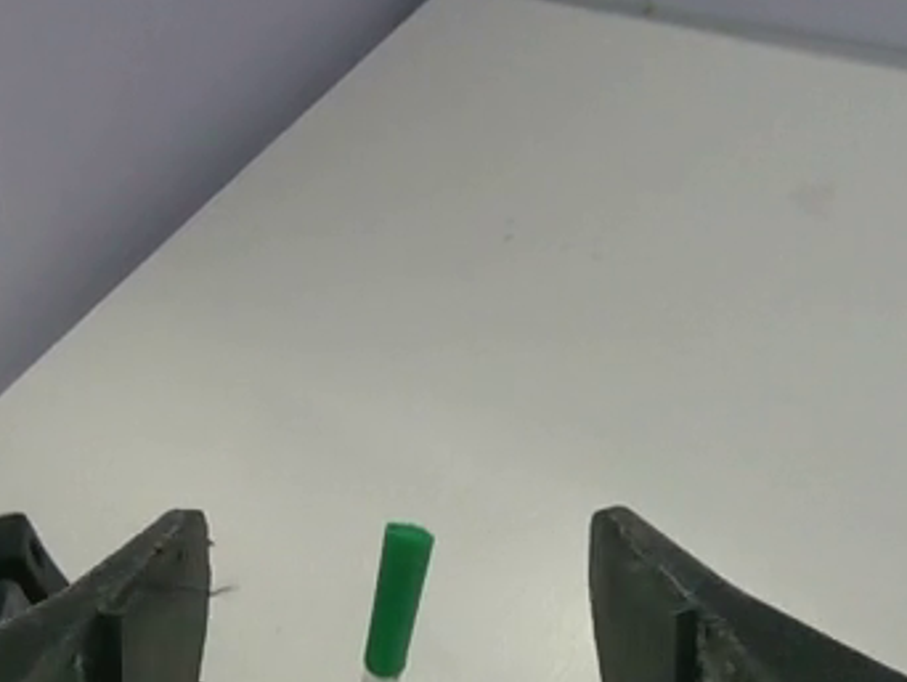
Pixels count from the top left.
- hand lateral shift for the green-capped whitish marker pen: 0.2 cm right.
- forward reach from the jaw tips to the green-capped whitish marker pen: 5.3 cm.
